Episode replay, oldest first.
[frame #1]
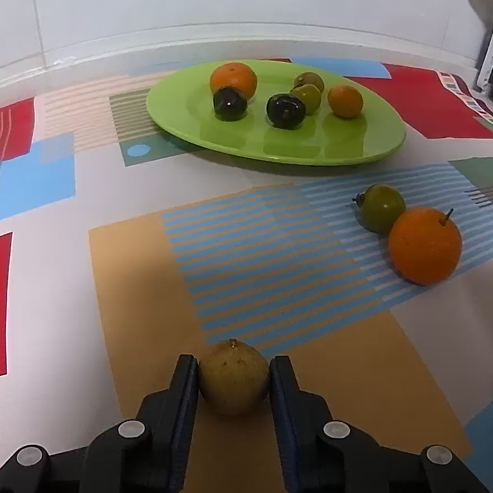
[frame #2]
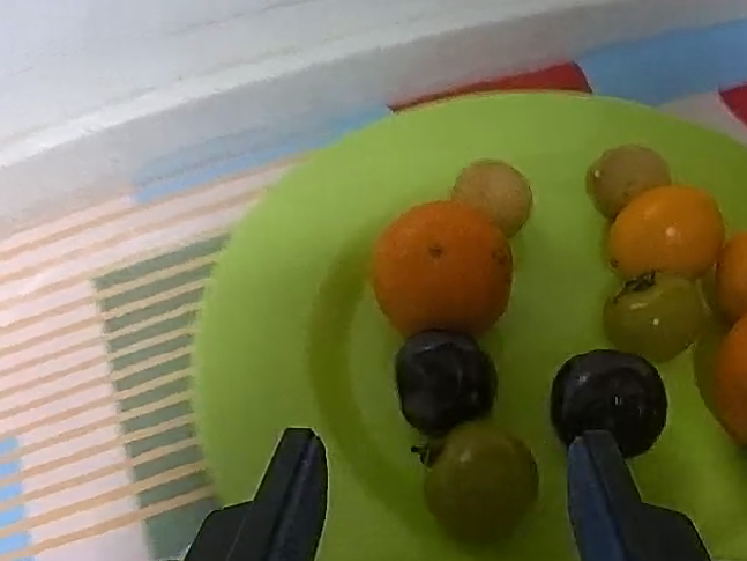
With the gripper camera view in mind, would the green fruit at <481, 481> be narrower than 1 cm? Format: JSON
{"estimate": false}
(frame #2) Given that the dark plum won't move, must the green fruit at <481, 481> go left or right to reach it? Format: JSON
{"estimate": "right"}
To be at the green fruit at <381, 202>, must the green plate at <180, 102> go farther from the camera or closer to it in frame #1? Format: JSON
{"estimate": "closer"}
